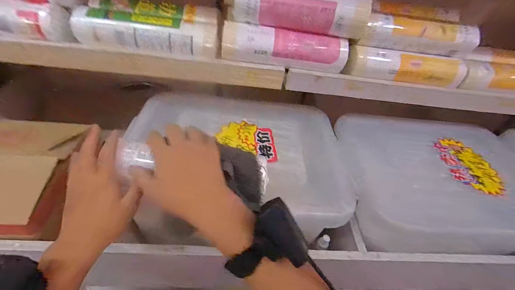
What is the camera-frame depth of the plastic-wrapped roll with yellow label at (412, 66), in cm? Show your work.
Edge pixels: (348, 60), (466, 75)
True span parallel to the image plane ~ 23.6 cm
Span in pixels = sqrt((466 - 348)**2 + (75 - 60)**2) = 119 px
Focal length ~ 240 px
Distance from the camera = focal length * true span / span in pixels = 240 * 23.6 / 119 = 47.6 cm
